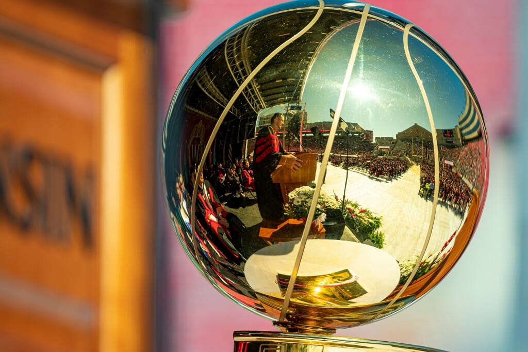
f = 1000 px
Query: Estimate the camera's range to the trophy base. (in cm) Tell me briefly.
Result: Looking through the camera, the trophy base is about 76.8 centimeters away.
